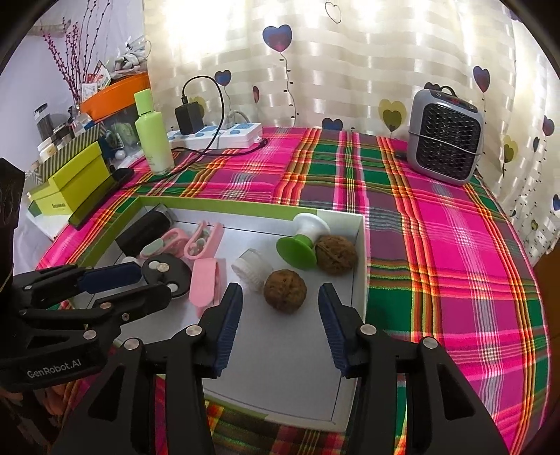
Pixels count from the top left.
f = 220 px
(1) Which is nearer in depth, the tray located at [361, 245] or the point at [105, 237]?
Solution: The tray located at [361, 245], I think.
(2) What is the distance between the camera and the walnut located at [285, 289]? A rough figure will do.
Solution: 0.13 metres, roughly.
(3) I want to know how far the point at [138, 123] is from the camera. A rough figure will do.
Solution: The camera is 0.26 metres from the point at [138, 123].
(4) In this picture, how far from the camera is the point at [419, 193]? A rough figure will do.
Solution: 0.23 metres, roughly.
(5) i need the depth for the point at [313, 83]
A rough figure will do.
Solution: 0.36 metres.
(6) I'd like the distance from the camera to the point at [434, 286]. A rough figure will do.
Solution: Somewhere near 0.14 metres.
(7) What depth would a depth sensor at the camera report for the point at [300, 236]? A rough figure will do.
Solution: Close to 0.15 metres.
